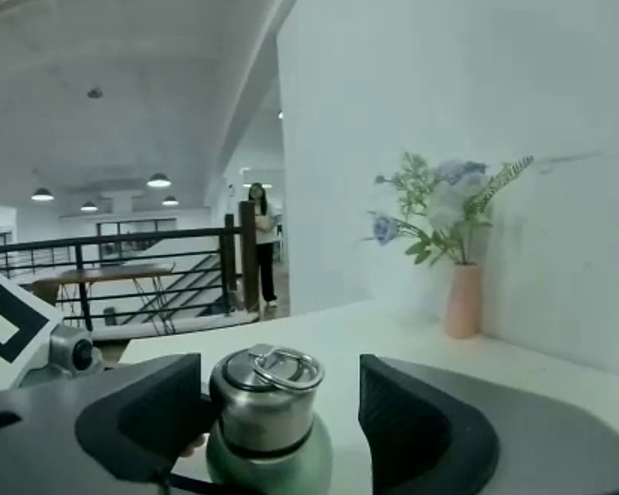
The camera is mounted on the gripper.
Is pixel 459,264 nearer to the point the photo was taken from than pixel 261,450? no
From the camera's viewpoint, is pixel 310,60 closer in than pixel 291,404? no
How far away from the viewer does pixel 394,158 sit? 51.7 cm
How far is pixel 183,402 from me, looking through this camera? 6.3 cm
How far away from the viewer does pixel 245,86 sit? 155.4 cm
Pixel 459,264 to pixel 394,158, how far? 29.1 cm
